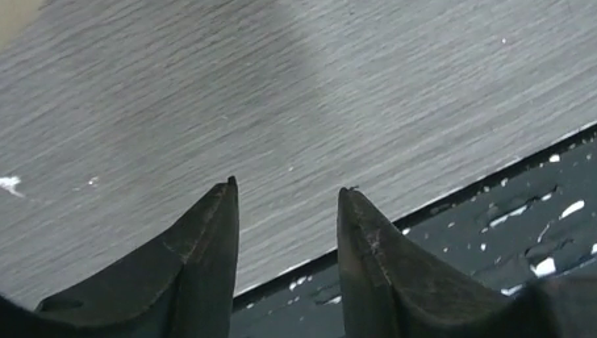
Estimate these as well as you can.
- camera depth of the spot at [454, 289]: 0.081 meters
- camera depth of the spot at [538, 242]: 0.289 meters
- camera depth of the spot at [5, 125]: 0.250 meters
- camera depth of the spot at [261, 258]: 0.279 meters
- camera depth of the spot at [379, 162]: 0.271 meters
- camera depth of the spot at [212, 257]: 0.102 meters
